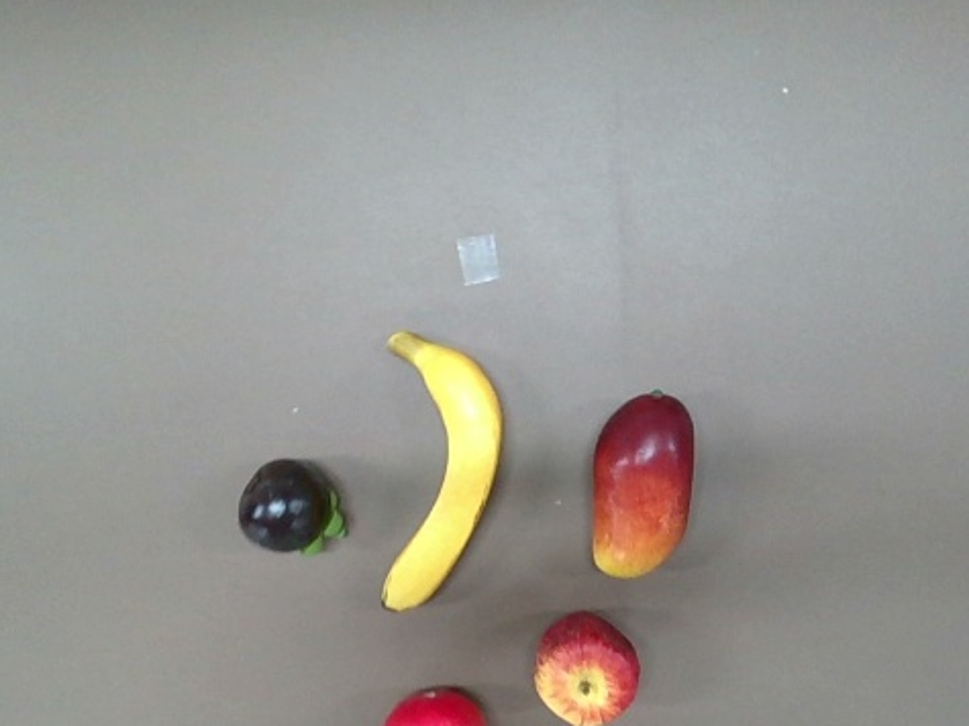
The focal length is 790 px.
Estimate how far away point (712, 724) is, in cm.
56.8
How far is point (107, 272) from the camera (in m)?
0.538
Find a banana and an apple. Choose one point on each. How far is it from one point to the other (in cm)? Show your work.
Banana: at (460, 388), depth ≈ 50.3 cm
Apple: at (586, 663), depth ≈ 50.6 cm
Difference in the image plane ≈ 19.3 cm
Depth difference = 50.6 - 50.3 = 0.3 cm
Distance = sqrt(difference in the image plane^2 + depth difference^2) = sqrt(19.3^2 + 0.3^2) = 19.3 cm
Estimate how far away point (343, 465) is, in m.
0.553
